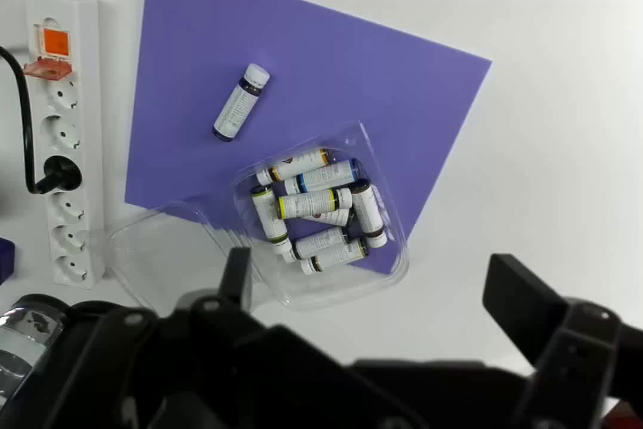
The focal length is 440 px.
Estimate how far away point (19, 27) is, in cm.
42.5
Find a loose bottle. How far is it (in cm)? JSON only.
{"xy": [240, 104], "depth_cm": 42.5}
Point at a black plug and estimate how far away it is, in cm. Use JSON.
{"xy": [63, 174], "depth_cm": 44.9}
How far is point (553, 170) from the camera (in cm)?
46.1
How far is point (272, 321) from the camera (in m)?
0.588
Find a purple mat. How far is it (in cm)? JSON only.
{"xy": [191, 36], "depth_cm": 41.8}
